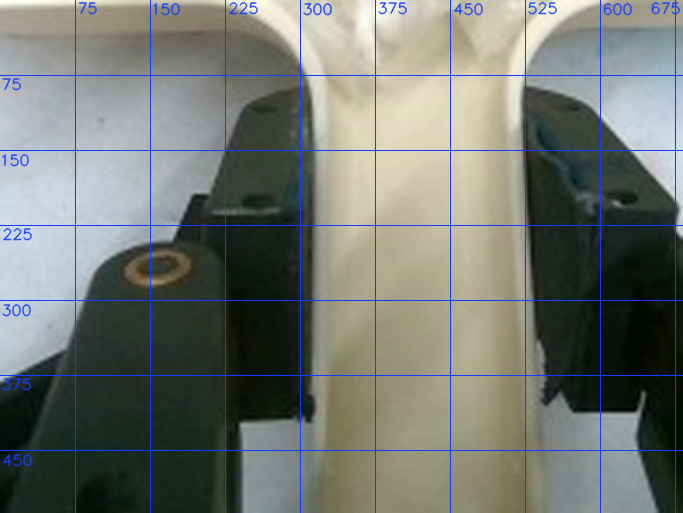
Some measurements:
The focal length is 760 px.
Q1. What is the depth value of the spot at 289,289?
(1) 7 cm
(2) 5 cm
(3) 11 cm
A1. 1

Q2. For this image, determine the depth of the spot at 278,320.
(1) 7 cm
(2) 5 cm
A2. 1

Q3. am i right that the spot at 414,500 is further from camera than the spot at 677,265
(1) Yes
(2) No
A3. 1

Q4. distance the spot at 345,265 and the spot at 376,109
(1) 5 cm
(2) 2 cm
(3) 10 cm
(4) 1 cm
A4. 2

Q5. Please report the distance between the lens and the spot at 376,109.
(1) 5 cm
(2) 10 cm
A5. 2

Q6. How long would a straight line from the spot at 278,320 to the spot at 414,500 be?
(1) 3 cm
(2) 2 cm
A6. 1

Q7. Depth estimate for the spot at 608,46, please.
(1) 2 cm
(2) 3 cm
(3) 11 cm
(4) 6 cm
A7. 3

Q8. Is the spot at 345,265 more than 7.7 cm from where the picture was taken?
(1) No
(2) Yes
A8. 2

